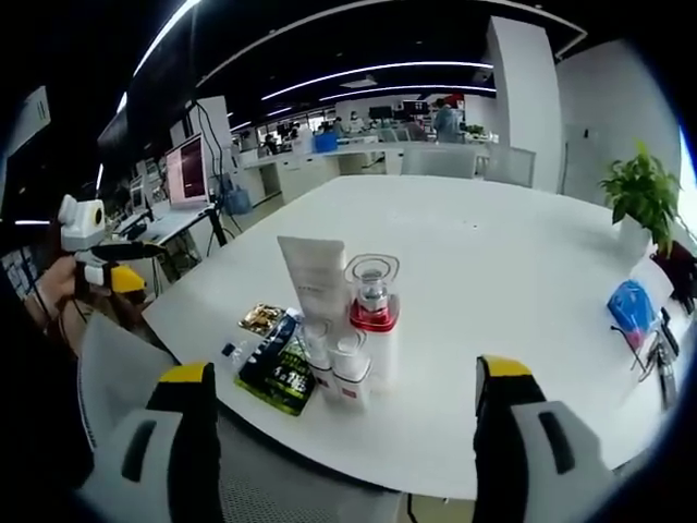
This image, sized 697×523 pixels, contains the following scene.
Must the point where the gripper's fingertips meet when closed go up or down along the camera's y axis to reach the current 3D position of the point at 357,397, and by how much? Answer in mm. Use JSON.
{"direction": "down", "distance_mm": 74}

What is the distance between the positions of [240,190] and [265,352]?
364.1 cm

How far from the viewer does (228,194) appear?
3.245m

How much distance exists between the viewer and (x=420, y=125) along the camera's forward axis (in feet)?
11.258

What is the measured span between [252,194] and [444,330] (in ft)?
12.477

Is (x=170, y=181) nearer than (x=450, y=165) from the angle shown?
Yes

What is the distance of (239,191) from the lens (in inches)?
127.72

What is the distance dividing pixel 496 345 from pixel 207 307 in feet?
1.697

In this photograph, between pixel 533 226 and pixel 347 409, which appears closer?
pixel 347 409

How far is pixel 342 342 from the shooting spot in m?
0.168

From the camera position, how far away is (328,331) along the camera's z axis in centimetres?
17.7

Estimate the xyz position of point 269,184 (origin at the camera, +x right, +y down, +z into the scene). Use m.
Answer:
(-1.346, -1.333, 3.713)

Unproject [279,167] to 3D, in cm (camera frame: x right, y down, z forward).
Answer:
(-93.6, -130.6, 292.6)

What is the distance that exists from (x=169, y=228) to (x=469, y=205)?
947 mm

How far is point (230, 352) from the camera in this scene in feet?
1.004

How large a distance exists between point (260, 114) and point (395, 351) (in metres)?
6.316

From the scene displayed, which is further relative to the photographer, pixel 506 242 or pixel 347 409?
pixel 506 242

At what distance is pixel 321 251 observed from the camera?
0.168 m

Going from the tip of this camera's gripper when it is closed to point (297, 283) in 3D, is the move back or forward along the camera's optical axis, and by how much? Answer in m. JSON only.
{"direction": "forward", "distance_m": 0.065}

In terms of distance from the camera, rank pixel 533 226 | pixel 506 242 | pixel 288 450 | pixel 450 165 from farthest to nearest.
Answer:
pixel 450 165
pixel 533 226
pixel 506 242
pixel 288 450

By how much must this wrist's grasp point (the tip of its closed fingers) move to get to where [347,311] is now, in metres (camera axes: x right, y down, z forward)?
(-0.010, -0.014, 0.058)

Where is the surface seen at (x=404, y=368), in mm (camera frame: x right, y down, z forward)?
(72, 134, 256)

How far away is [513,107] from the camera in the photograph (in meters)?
1.473

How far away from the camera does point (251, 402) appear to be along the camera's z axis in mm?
233

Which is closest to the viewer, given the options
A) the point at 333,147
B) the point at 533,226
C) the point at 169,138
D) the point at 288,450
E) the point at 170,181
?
the point at 288,450

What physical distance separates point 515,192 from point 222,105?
491.9cm

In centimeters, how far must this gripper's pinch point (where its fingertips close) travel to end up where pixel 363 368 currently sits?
5.8
